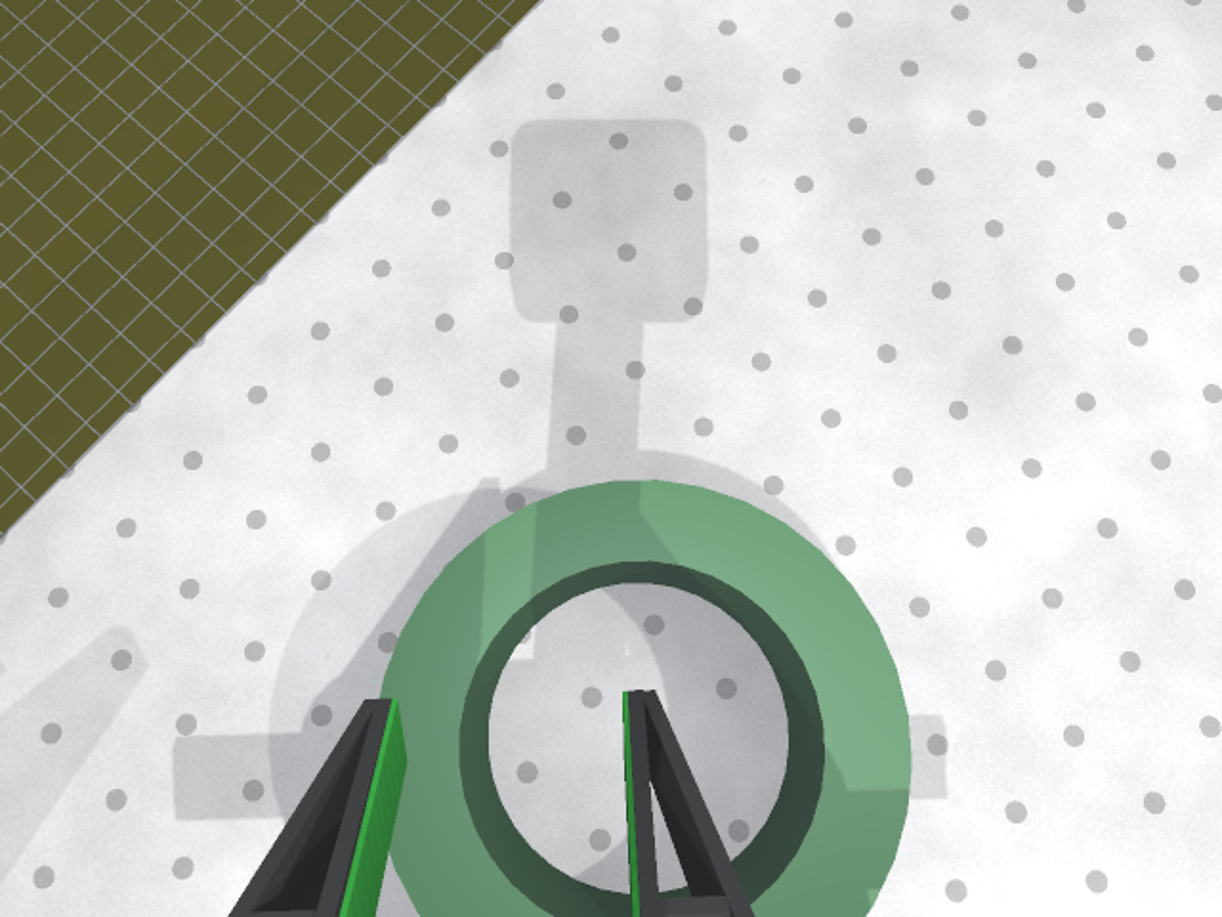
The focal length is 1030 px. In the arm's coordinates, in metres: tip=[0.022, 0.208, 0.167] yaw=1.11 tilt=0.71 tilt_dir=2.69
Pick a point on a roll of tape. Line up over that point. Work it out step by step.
Roll of tape: at (716, 562)
Where the gripper would land, going straight down: (575, 704)
Gap right in the picture ≈ 0.033 m
Gap up in the picture ≈ 0.030 m
Picture right, in the arm's axes = (cos(yaw), sin(yaw)) = (cos(1.11), sin(1.11)) = (0.445, 0.896)
Picture up, in the arm's axes = (-sin(yaw), cos(yaw)) = (-0.896, 0.445)
Move = gap right · picture right + gap up · picture up = 0.033 · (0.445, 0.896) + 0.030 · (-0.896, 0.445) = (-0.012, 0.043) m
Target = tip + move = (0.022, 0.208) + (-0.012, 0.043) = (0.010, 0.251) m
Distance to move = √((-0.012)² + 0.043²) = 0.045 m
Lined up to begin with (within 0.02 m)? 0.045 ≥ 0.02, so no
